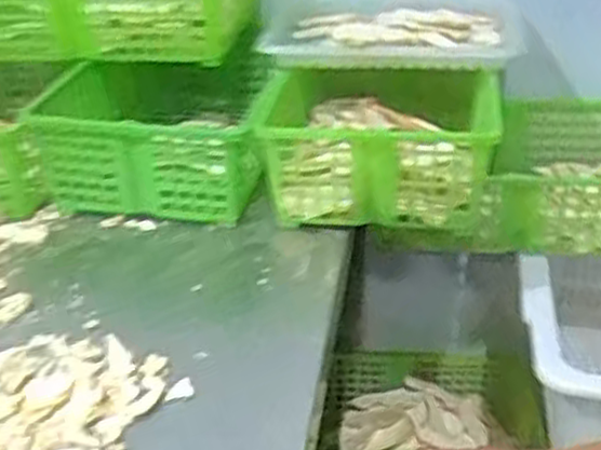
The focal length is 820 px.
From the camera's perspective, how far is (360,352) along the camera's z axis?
1222 mm

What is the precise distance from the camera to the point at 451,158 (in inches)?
29.05

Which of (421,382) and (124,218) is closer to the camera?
(124,218)

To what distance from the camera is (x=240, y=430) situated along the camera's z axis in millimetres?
553

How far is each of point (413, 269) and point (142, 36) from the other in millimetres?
502

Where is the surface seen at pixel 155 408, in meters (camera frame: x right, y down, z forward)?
(-0.099, 0.126, 0.560)

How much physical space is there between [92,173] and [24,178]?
0.329 feet

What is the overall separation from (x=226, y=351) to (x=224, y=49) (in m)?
0.429

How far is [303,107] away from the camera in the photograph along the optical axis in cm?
86.9

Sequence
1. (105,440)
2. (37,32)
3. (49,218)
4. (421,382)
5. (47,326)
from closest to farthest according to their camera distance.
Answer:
(105,440)
(47,326)
(49,218)
(37,32)
(421,382)

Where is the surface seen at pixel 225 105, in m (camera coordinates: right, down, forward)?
(-0.093, -0.149, 1.019)

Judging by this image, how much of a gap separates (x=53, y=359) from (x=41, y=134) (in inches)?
10.53

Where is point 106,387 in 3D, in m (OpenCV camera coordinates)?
(-0.135, 0.113, 0.567)

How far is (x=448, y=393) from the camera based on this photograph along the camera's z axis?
118.0cm

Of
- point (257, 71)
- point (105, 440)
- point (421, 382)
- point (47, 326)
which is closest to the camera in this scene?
point (105, 440)

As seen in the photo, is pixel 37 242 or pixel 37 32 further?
pixel 37 32

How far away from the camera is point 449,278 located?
46.24 inches

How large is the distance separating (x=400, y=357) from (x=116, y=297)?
62.4 cm

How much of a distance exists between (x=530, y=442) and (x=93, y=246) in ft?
2.243

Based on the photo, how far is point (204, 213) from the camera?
2.550 feet

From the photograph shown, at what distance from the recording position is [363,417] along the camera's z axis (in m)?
1.174

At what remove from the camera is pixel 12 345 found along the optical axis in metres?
0.623

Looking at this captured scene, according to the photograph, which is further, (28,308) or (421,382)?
(421,382)
